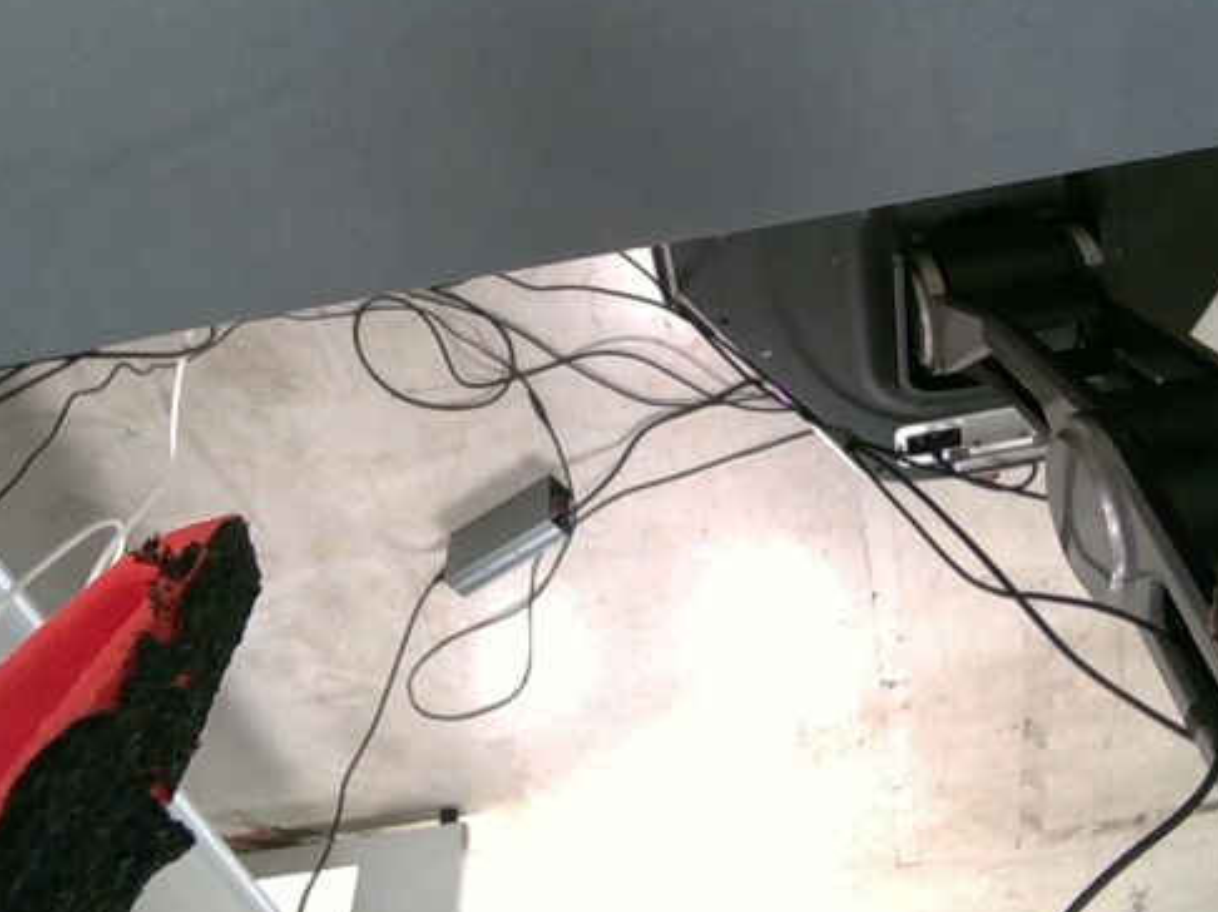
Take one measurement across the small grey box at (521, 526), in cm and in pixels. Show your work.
Real size ~ 23.9 cm
Endpoints: (445, 570), (567, 501)
Apparent size = sqrt((567 - 445)**2 + (570 - 501)**2) = 140 px
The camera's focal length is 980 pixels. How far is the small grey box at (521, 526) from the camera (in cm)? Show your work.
Depth = focal length * real size / apparent size = 980 * 23.9 / 140 = 167.3 cm
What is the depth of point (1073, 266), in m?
0.94
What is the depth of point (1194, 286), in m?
1.00
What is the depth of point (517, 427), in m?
1.53
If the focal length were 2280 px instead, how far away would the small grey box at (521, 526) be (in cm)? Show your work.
Depth = focal length * real size / apparent size = 2280 * 23.9 / 140 = 389.2 cm
